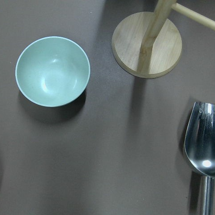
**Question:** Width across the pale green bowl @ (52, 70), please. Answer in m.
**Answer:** The pale green bowl @ (52, 70) is roughly 0.134 m across.

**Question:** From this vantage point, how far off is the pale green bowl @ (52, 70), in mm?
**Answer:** The pale green bowl @ (52, 70) sits 421 mm from the camera.

